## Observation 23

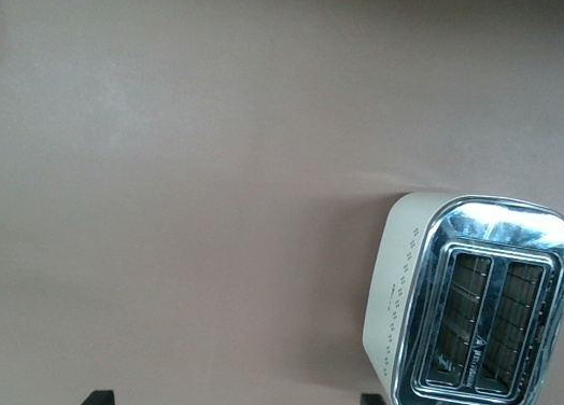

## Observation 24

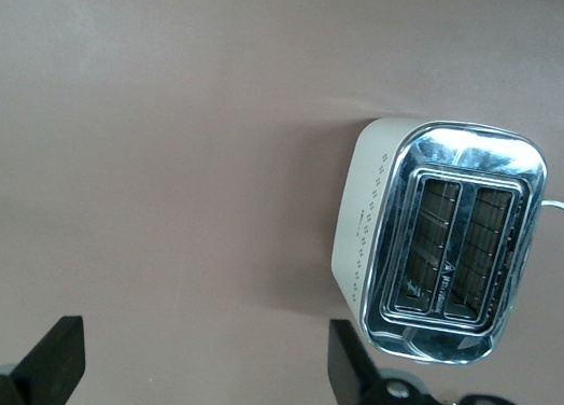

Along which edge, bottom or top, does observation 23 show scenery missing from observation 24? Top.
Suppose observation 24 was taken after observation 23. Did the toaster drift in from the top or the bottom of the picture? The bottom.
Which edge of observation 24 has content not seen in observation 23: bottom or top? Bottom.
